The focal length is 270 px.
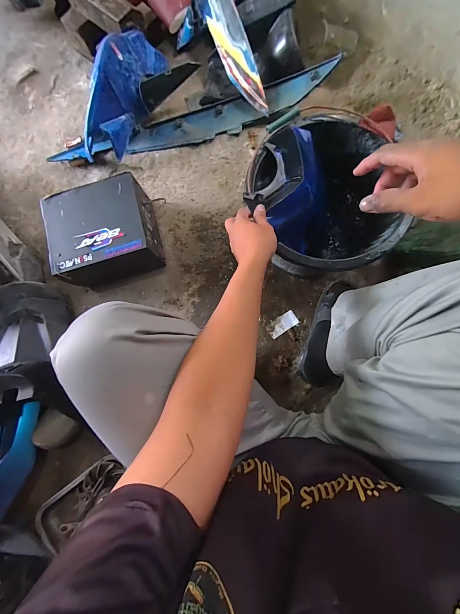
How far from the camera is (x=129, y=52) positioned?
29.62 inches

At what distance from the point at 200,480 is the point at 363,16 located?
130.9cm

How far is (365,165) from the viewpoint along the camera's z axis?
12.83 inches

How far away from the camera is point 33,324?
743 millimetres

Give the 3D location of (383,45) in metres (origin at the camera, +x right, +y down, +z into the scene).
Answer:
(0.483, -0.823, 0.861)

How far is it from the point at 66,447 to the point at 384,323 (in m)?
0.818

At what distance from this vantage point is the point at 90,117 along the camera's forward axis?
755mm

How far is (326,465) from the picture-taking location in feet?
1.123

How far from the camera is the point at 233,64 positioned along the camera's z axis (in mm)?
796

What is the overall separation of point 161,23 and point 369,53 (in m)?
0.669

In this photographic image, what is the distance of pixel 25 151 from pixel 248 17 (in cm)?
81.6

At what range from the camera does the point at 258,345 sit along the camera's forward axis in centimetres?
75.7

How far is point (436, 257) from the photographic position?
61.5 cm

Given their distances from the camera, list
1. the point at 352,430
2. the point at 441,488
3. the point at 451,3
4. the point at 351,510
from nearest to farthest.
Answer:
the point at 351,510, the point at 441,488, the point at 352,430, the point at 451,3

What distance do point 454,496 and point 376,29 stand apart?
1.231m

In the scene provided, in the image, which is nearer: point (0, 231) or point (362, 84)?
point (0, 231)

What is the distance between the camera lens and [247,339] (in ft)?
1.154

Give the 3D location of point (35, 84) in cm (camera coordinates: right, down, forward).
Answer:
(-67.5, -77.4, 95.0)

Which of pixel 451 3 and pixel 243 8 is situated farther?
pixel 243 8

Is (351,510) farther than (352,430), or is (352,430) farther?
(352,430)

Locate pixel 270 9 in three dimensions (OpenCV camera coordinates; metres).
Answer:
(0.113, -0.837, 0.769)

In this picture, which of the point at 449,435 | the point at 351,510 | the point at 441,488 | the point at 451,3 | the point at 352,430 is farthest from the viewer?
the point at 451,3

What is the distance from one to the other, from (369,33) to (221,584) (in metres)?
1.341
